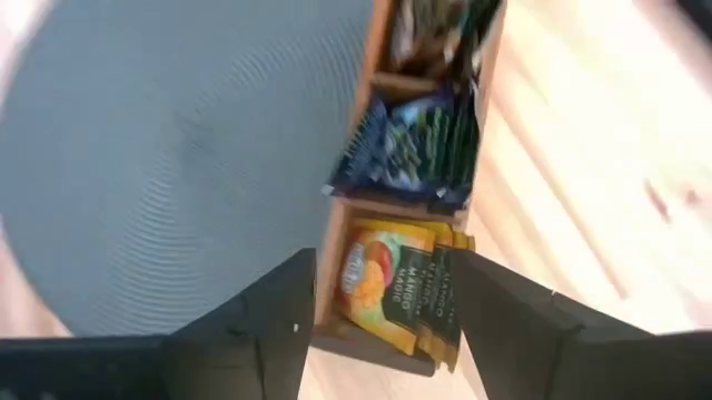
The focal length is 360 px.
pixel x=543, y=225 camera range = 24 centimeters
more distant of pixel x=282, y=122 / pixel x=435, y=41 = pixel x=282, y=122
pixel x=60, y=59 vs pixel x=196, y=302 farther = pixel x=60, y=59
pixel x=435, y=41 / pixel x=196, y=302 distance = 25 centimeters
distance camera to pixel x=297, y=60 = 28 centimeters
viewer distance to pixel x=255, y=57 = 29 centimeters
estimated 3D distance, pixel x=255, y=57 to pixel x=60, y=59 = 18 centimeters
